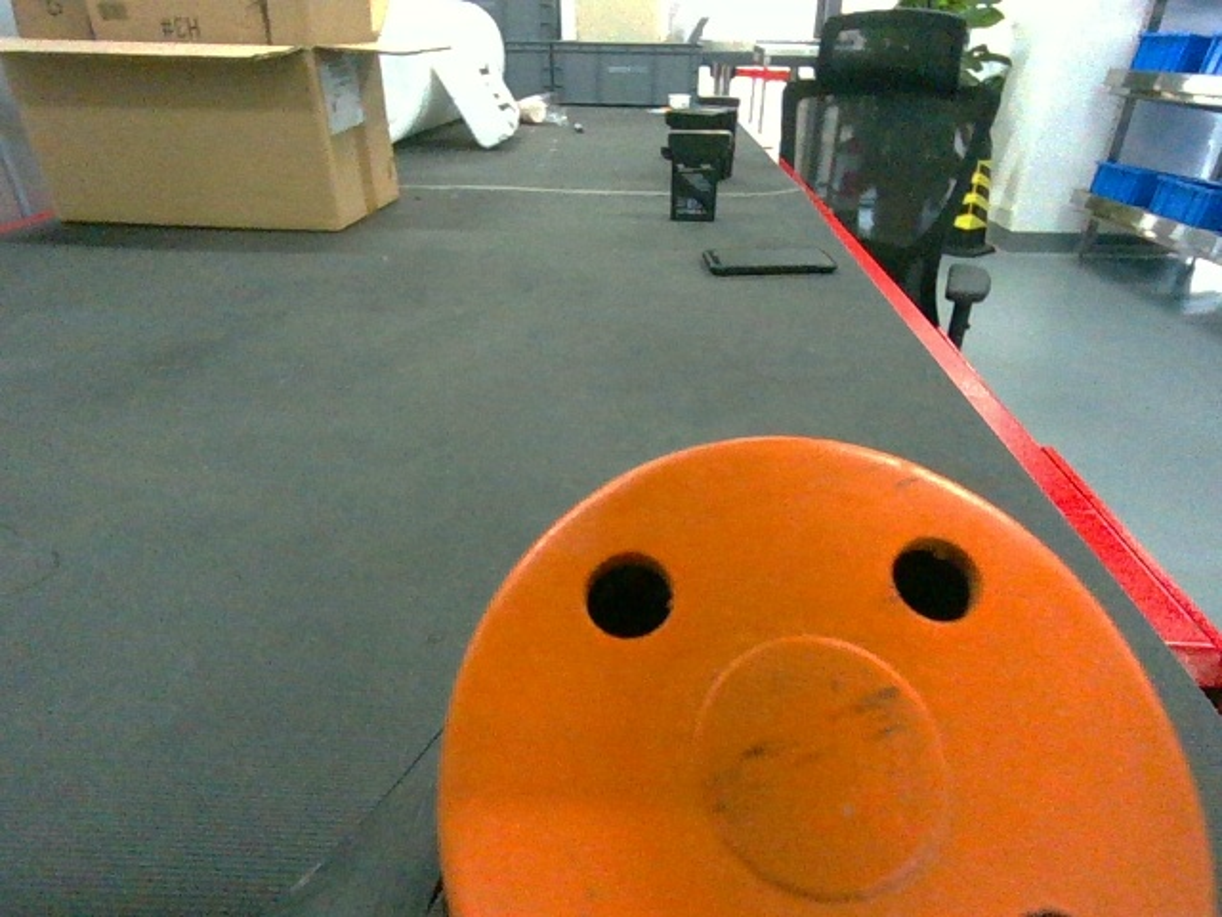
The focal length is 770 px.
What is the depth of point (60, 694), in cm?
37.1
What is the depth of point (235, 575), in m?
0.45
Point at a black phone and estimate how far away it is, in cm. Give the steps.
Position in the image: (728, 262)
Endpoints: (705, 262), (833, 260)
Span in the image = √((833 − 705)² + (262 − 260)²) = 128 px
Actual span ≈ 17.1 cm
Depth = focal length × actual span / span in the image = 770 × 17.1 / 128 = 102.9 cm
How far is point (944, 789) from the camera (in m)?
0.07
